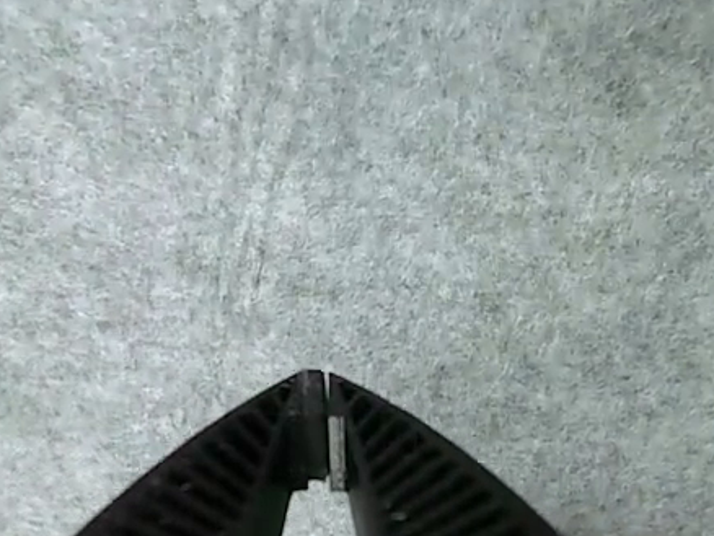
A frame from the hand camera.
Let me know the depth of the spot at pixel (x=357, y=359). I need it in centimetres.
=> 23.5 cm
What is the distance between the spot at pixel (x=434, y=305) and the spot at pixel (x=550, y=59), measured point to point? I need it in centimetres.
=> 7.8 cm
Estimate the distance from the camera to the spot at pixel (x=661, y=290). I need it in centimetres.
=> 22.5 cm
Tell me the distance from the viewpoint to the spot at pixel (x=434, y=305). I need it in centimetres.
=> 22.7 cm
Depth of the spot at pixel (x=550, y=59) from the viewer? I need it in centimetres.
=> 19.6 cm
Give the depth of the spot at pixel (x=72, y=461) relative to the camera. I need it in centimetres.
=> 25.2 cm
